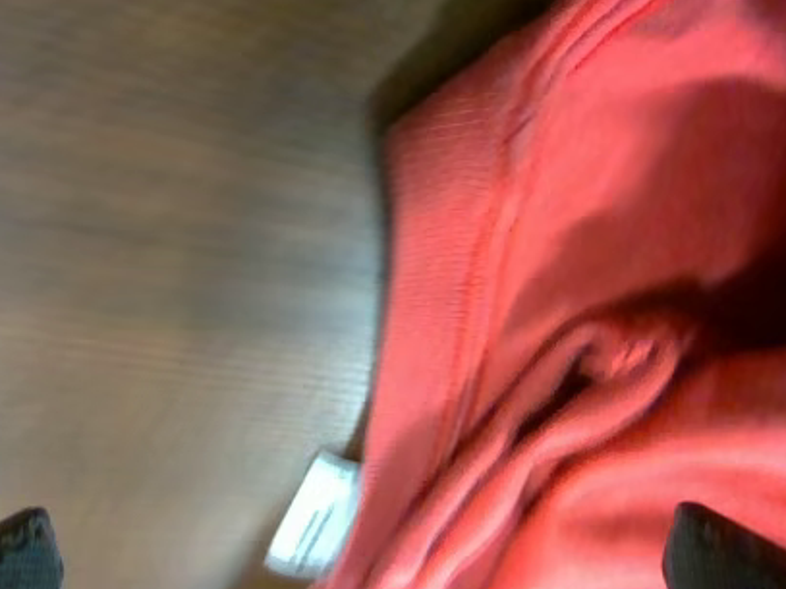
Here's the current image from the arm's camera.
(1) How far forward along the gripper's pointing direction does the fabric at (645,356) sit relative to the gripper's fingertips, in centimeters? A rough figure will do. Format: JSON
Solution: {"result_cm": 4}
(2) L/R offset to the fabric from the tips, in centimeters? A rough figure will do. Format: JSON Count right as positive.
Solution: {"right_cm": 6}
